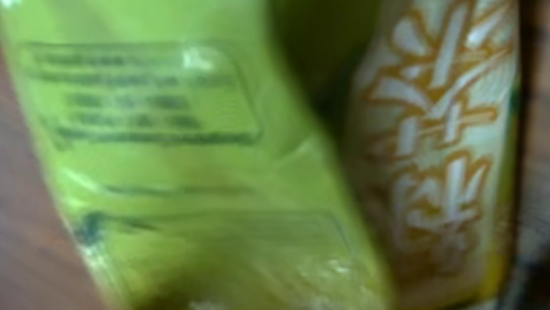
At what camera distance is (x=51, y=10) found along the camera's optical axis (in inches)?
2.11

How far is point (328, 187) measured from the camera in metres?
0.059

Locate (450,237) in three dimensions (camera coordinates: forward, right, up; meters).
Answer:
(0.074, 0.025, -0.012)

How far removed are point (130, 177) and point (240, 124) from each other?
0.051 ft

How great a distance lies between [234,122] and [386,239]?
0.027m

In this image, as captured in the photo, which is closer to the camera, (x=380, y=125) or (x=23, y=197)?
(x=380, y=125)

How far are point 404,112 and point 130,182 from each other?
0.033 metres

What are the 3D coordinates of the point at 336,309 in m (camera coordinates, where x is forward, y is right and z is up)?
(0.069, 0.008, -0.020)

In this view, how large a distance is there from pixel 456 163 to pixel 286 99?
0.029 m

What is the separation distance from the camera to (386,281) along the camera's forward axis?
0.068 m

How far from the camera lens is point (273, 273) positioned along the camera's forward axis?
0.221ft

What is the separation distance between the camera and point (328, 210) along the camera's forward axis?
0.199 ft

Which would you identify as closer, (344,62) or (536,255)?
(344,62)

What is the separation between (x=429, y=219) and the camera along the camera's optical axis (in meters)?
0.071

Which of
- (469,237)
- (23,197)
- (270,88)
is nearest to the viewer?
(270,88)

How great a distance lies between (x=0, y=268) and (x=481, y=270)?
284mm

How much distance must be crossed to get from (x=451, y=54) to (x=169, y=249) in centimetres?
4.2

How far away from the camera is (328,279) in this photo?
0.067 m

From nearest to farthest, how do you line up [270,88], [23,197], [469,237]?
[270,88], [469,237], [23,197]

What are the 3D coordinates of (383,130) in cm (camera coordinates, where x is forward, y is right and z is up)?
(6.1, 1.3, 0.3)

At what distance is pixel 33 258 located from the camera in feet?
0.859

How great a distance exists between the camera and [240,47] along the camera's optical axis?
0.050 meters

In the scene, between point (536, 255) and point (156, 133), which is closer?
point (156, 133)
